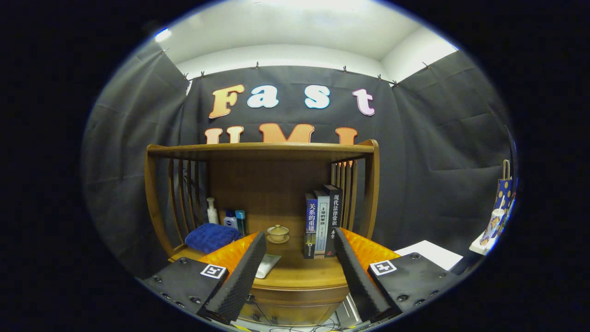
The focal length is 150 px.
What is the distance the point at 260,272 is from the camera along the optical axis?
12.54 inches

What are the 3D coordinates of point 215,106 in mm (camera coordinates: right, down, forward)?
(-623, -566, 904)

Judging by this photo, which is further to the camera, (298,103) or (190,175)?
(298,103)

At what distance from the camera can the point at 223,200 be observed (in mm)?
620

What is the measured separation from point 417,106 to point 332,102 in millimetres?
815

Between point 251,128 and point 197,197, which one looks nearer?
point 197,197

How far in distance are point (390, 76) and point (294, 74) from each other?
3.437ft

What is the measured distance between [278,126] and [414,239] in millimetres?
1558

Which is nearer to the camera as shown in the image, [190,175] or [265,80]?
[190,175]

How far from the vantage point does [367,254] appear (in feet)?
0.28

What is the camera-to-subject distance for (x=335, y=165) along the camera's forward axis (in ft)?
1.86

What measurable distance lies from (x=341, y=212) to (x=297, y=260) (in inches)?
9.46

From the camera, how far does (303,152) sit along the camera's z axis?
0.31 meters

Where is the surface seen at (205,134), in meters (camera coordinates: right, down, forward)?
(-0.672, -0.307, 0.907)

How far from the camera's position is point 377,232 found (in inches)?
37.93

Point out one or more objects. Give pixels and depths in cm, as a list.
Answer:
- desk (299,269): 36.8 cm

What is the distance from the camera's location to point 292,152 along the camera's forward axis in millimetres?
325

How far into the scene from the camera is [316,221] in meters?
0.42
